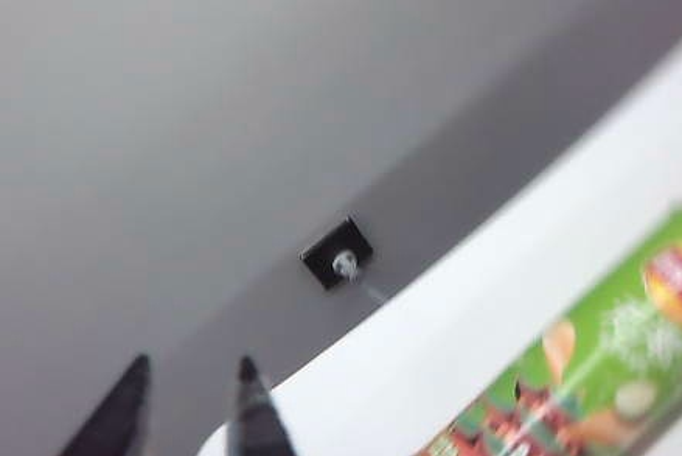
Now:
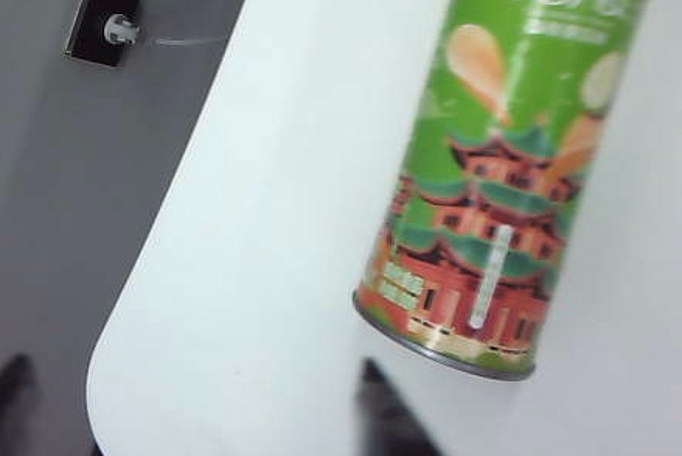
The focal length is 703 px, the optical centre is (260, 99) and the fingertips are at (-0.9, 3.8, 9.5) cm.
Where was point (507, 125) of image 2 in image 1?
[558, 386]
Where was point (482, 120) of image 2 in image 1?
[544, 376]
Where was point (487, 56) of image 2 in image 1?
[566, 341]
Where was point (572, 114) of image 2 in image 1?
[603, 403]
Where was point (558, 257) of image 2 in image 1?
out of view
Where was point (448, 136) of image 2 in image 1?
[518, 374]
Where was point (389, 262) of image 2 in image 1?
[443, 436]
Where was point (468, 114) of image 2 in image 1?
[537, 369]
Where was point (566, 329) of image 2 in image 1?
out of view
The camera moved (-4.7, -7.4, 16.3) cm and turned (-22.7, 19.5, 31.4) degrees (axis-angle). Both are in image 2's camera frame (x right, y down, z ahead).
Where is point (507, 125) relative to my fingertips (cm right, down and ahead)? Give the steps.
In image 1: (558, 386)
Lens distortion: small
Corrected for the turn = (558, 386) rotated by (22.7, -19.5, -31.4) degrees = (324, -18)
Parallax in x = 324 - 507 = -183 px
Pixels from centre = 324 - 260 = 64 px
Depth = (focal length * move right - pixels from centre * move ahead) / parallax = (703 * (-4.7) - 64 * 16.3) / (-183) = (-3304.1 - 1043.2) / (-183) = -4347.3 / (-183) = 23.8 cm
Right of the camera = (x - centre x) * depth / focal length = (507 - 260) * 23.8 / 703 = 8.4 cm
Down from the camera = (y - centre y) * depth / focal length = (125 - 99) * 23.8 / 703 = 0.9 cm
Offset = (right, down, depth) - fingertips = (8.4, 0.9, 23.8) - (-0.9, 3.8, 9.5) = (9.3, -2.9, 14.3) cm
Between the fingers? no
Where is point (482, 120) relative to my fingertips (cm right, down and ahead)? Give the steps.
In image 1: (544, 376)
Lens distortion: small
Corrected for the turn = (544, 376) rotated by (22.7, -19.5, -31.4) degrees = (311, -19)
Parallax in x = 311 - 482 = -171 px
Pixels from centre = 311 - 260 = 51 px
Depth = (focal length * move right - pixels from centre * move ahead) / parallax = (703 * (-4.7) - 51 * 16.3) / (-171) = (-3304.1 - 831.3) / (-171) = -4135.4 / (-171) = 24.2 cm
Right of the camera = (x - centre x) * depth / focal length = (482 - 260) * 24.2 / 703 = 7.6 cm
Down from the camera = (y - centre y) * depth / focal length = (120 - 99) * 24.2 / 703 = 0.7 cm
Offset = (right, down, depth) - fingertips = (7.6, 0.7, 24.2) - (-0.9, 3.8, 9.5) = (8.5, -3.1, 14.7) cm
Between the fingers? no
